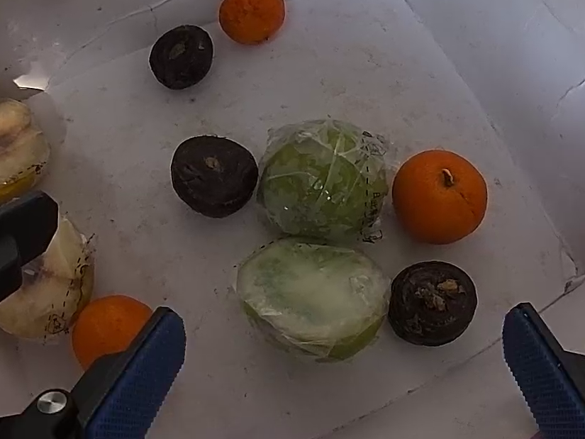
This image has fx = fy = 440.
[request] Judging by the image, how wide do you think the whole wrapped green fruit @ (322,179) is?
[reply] 5.8 centimetres
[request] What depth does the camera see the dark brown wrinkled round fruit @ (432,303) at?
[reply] 18.4 centimetres
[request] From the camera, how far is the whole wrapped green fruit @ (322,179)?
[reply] 18.2 centimetres
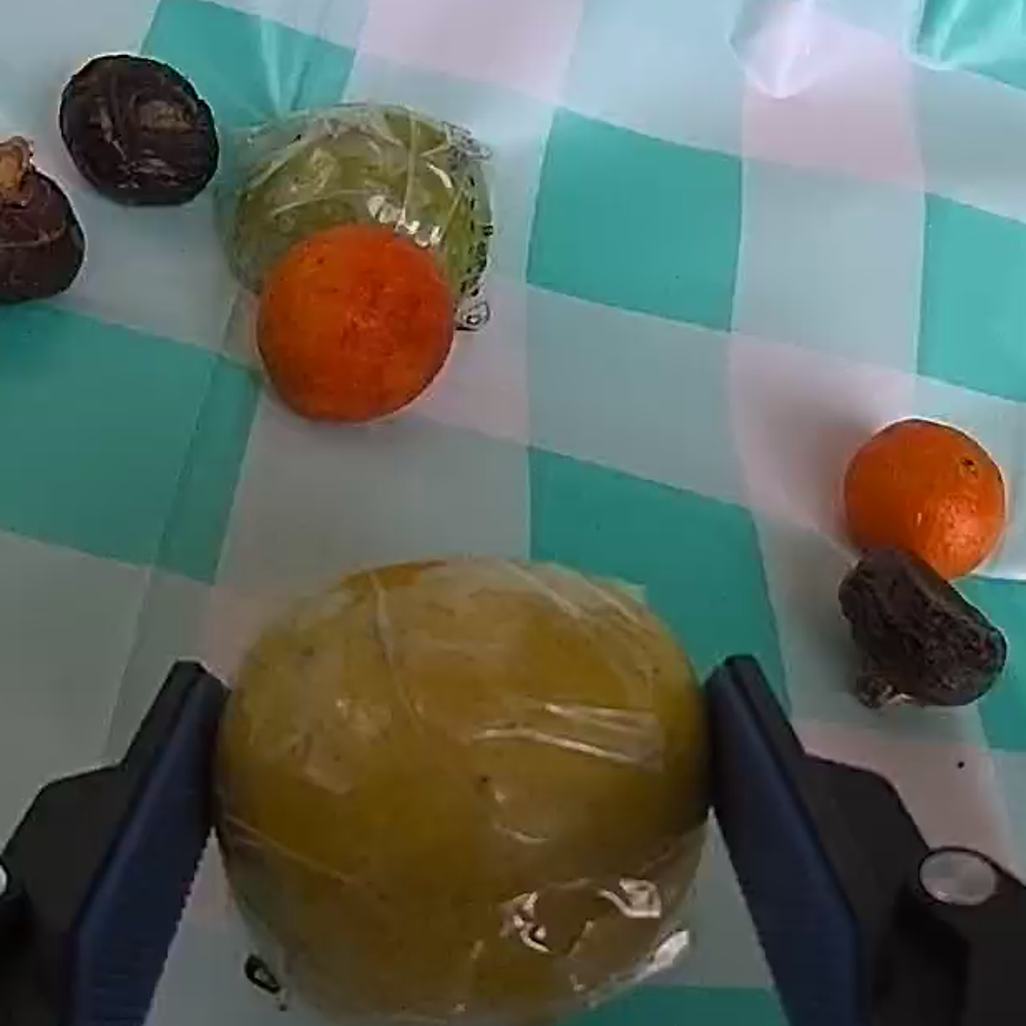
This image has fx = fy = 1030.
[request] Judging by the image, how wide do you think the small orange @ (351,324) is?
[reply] 3.8 centimetres
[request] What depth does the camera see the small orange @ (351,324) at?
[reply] 18.5 centimetres
